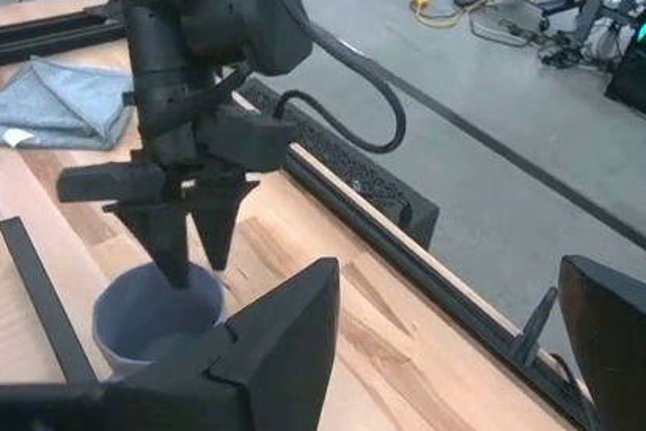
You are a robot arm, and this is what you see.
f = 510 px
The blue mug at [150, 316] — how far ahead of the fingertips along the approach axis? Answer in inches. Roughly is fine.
10

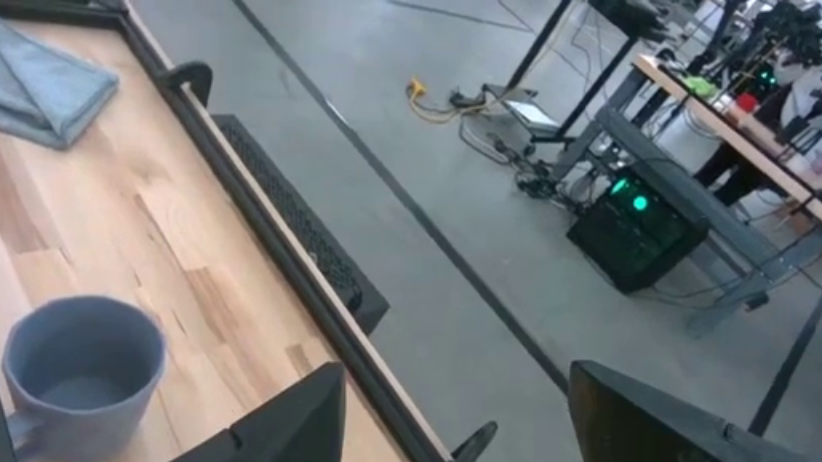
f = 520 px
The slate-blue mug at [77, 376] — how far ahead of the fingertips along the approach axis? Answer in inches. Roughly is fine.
9

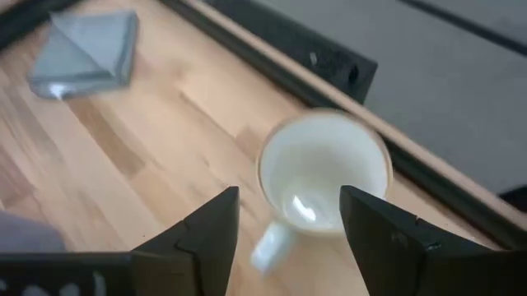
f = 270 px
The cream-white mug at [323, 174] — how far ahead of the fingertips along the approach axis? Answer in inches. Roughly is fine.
3

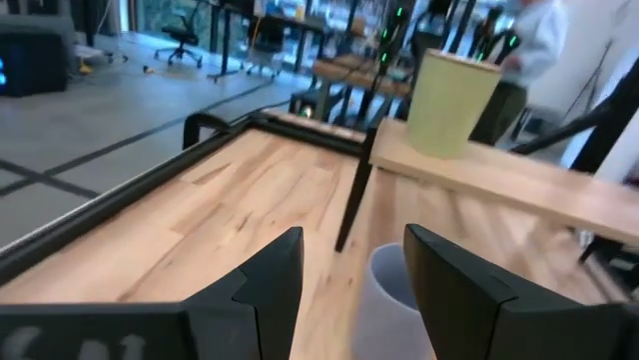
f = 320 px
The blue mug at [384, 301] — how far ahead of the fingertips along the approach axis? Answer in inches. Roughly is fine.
4

